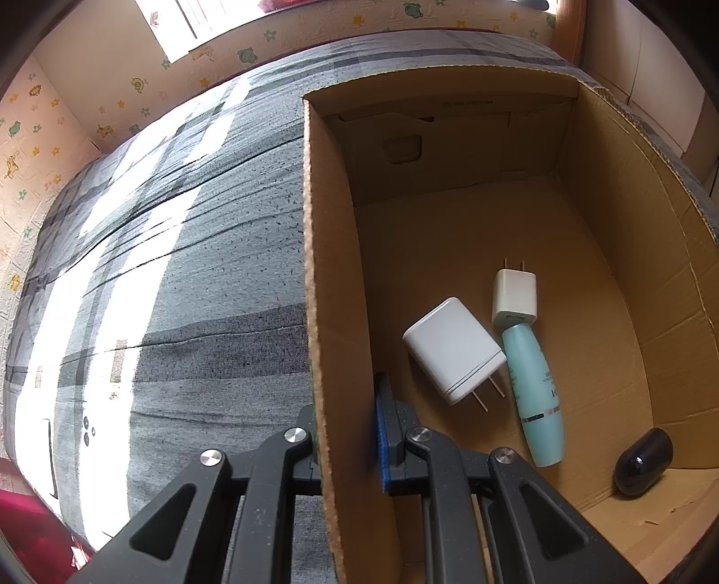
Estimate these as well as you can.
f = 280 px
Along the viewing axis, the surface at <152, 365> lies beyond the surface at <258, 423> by 43 mm.
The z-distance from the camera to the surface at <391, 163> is 193 mm.
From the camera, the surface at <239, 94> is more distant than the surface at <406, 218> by 249 mm.
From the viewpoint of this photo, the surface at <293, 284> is 217 mm away.
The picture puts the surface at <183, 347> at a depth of 217 mm.
